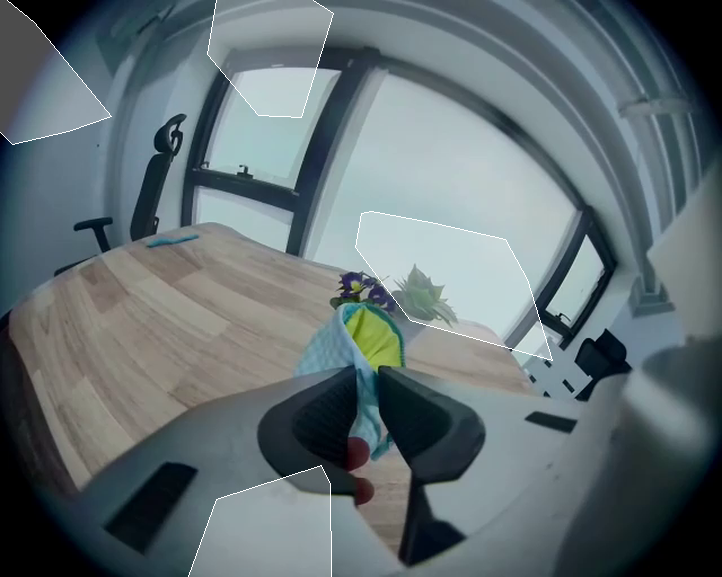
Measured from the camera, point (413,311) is 12.3 inches away.
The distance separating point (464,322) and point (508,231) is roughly 26.9 inches.
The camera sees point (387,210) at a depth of 33.2 inches.
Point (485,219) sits 31.8 inches from the camera.
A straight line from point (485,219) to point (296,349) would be 42.5 inches long.
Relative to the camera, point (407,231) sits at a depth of 34.7 inches.
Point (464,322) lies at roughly 24.9 inches from the camera.
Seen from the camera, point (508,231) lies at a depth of 32.1 inches.
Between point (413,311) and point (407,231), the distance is 26.7 inches.
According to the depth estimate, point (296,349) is 10.5 inches from the camera.
